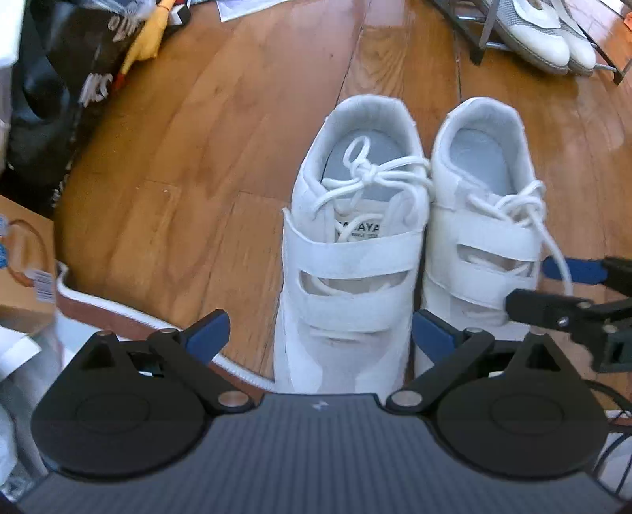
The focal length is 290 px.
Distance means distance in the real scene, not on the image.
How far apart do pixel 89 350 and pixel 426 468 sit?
9.9 centimetres

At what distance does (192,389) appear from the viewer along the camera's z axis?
6.4 cm

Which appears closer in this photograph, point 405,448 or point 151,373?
point 405,448

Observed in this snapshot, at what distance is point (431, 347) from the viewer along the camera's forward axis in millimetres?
112

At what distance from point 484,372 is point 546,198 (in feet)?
0.845

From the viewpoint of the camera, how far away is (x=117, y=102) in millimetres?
314

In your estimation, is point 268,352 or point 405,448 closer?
point 405,448

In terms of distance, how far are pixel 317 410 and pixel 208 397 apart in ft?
0.086

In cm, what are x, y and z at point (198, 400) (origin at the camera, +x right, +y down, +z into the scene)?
(-2.8, 3.4, 5.7)

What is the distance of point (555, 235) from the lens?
0.740ft

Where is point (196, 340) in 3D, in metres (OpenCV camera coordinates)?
(-0.047, 0.033, 0.100)

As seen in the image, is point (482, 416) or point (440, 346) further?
point (440, 346)

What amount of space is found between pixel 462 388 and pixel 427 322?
0.188 ft

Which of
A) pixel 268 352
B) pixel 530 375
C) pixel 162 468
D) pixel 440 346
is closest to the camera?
pixel 162 468

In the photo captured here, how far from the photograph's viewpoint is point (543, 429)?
0.040 meters

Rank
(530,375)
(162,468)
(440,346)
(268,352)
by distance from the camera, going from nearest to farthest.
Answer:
(162,468)
(530,375)
(440,346)
(268,352)

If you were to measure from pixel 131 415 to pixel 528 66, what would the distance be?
52.2 cm

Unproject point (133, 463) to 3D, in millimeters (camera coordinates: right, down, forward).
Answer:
(-34, 39, 35)

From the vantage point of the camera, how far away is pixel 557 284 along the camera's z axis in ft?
0.679

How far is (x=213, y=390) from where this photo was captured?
6.4 cm

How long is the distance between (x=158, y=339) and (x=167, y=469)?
0.057 metres

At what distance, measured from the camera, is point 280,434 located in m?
0.050

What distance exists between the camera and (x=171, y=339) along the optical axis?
8.6cm
